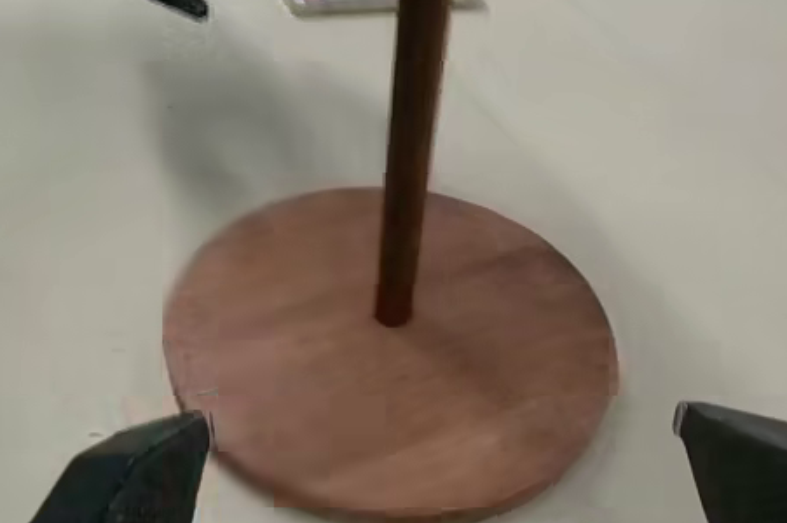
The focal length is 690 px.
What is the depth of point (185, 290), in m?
0.212
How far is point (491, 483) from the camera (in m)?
0.175
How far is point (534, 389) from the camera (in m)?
0.197
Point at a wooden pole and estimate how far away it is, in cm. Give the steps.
Pixel: (417, 54)
Edges: (389, 135), (433, 138)
Apparent size = √((433 − 389)² + (138 − 135)²) = 44 px
Real size ≈ 1.0 cm
Depth = focal length × real size / apparent size = 690 × 1.0 / 44 = 15.7 cm
